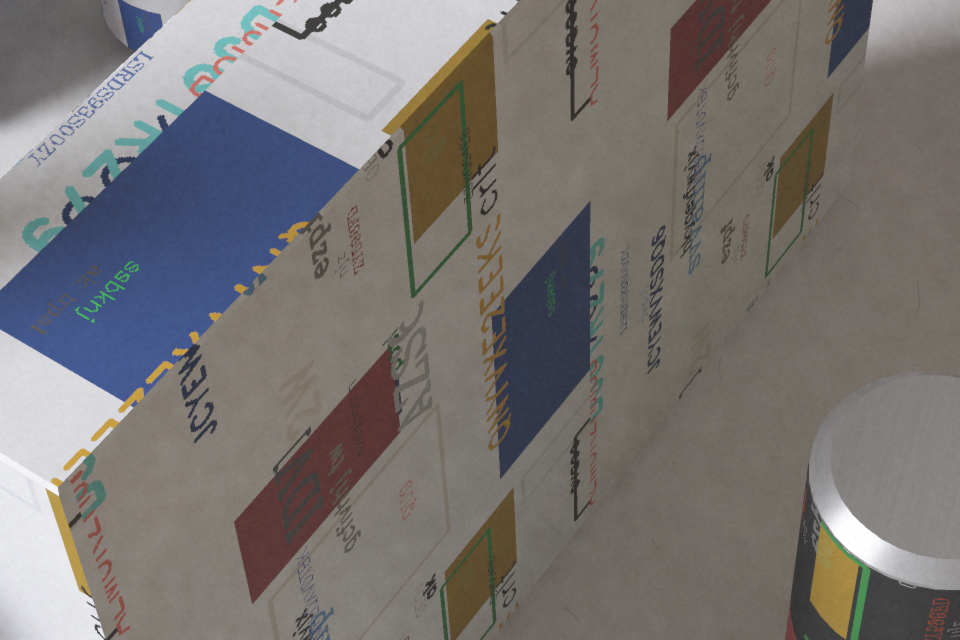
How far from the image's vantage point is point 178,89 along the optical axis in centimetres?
43.7

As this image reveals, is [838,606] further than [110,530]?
Yes

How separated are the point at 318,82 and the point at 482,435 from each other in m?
0.12

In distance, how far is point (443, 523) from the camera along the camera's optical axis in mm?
536

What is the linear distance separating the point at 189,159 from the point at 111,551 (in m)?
0.07

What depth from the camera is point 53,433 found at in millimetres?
389

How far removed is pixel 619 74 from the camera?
1.656ft

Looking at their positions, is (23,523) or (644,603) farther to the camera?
(644,603)

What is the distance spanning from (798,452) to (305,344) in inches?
9.31

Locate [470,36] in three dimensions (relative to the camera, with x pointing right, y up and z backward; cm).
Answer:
(-0.2, 5.4, -44.2)

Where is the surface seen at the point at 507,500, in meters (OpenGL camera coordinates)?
(0.007, -0.044, -0.566)

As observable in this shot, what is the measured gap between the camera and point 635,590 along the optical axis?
61.1 centimetres

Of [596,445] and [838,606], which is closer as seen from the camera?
[838,606]

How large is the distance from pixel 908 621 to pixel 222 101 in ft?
0.57

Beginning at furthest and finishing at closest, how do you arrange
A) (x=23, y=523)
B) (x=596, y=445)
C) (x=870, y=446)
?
(x=596, y=445) > (x=870, y=446) > (x=23, y=523)

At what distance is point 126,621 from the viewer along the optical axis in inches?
16.65

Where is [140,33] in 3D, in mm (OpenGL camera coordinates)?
(-105, 89, -721)

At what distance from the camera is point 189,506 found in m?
0.42

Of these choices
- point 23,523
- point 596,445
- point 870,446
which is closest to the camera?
point 23,523

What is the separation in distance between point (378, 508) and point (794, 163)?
0.20m

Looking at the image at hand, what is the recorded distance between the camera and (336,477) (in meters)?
0.47

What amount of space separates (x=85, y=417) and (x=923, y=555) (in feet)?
0.56

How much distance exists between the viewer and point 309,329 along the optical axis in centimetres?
43.3
